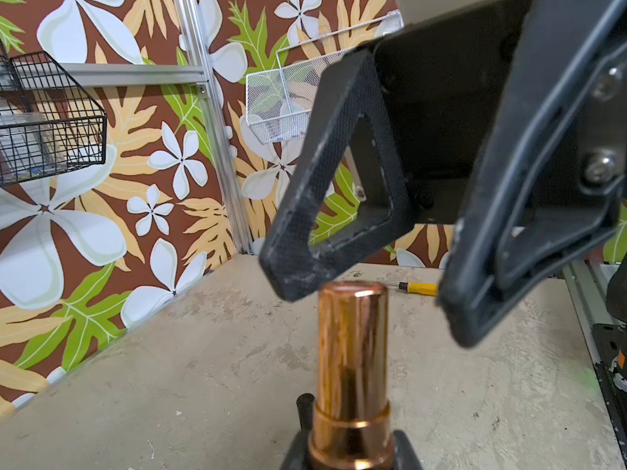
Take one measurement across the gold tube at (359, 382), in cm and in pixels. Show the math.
Physical span: about 1.5 cm
Edges: (318, 382), (386, 382)
Span in pixels = 386 - 318 = 68 px
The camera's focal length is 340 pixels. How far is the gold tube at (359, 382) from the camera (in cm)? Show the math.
Depth = focal length * physical span / span in pixels = 340 * 1.5 / 68 = 7.5 cm
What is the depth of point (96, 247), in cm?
58.6
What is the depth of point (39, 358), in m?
0.519
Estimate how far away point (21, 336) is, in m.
0.498
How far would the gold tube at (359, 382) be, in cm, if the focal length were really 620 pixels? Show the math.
Depth = focal length * physical span / span in pixels = 620 * 1.5 / 68 = 13.7 cm
